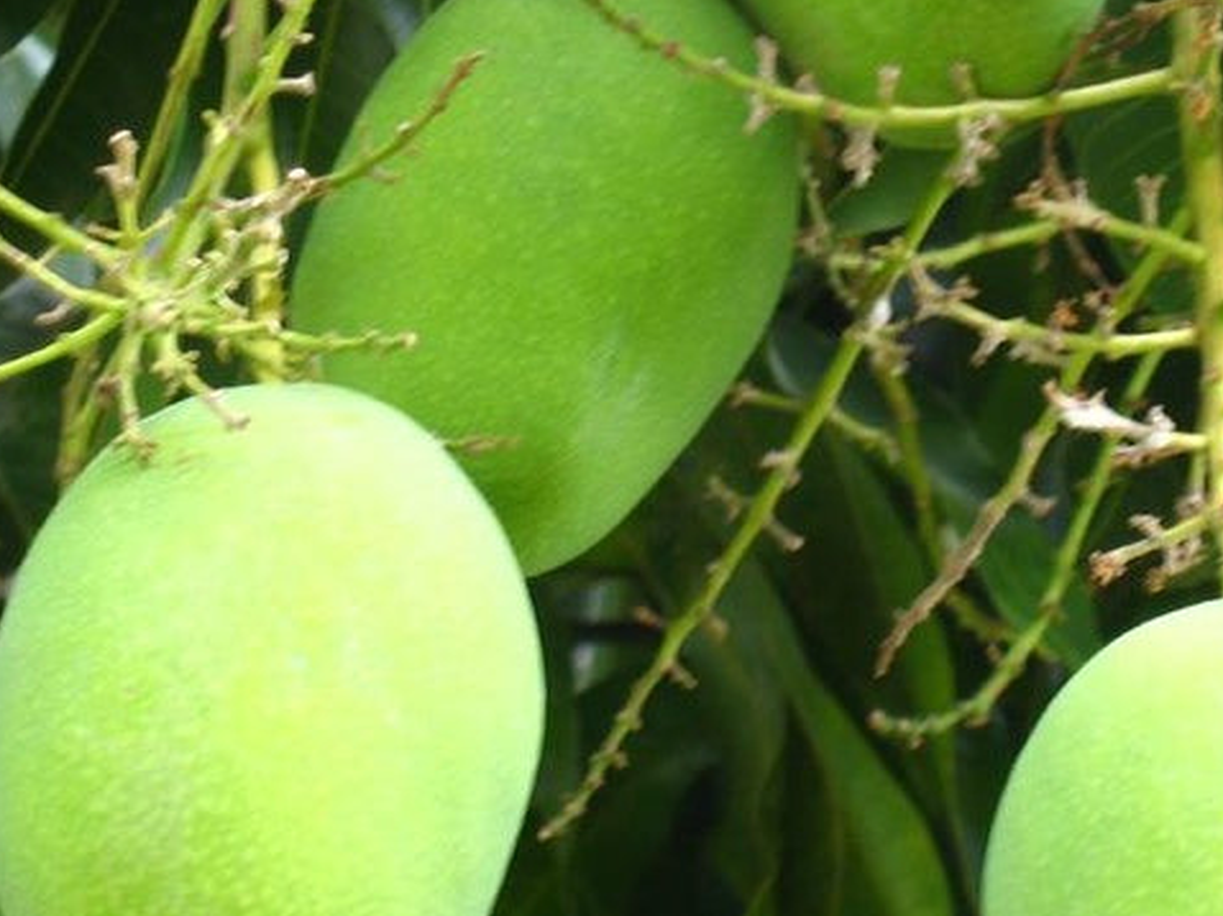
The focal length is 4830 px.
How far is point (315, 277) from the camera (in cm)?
85.3
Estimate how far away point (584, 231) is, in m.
0.848
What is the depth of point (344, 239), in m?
0.850
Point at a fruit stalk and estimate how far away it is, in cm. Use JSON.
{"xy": [1216, 269], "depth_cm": 84.3}
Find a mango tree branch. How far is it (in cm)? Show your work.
Pixel: (753, 513)
Opposite edges: (559, 835), (947, 185)
Size in pixels = √((947 - 559)² + (835 - 185)²) = 757 px
Actual size ≈ 13.8 cm
Distance from the camera = focal length · actual size / size in pixels = 4830 · 13.8 / 757 = 88.1 cm
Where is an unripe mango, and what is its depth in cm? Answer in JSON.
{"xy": [559, 236], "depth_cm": 84.5}
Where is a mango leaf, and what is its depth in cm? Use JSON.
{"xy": [855, 784], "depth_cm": 98.2}
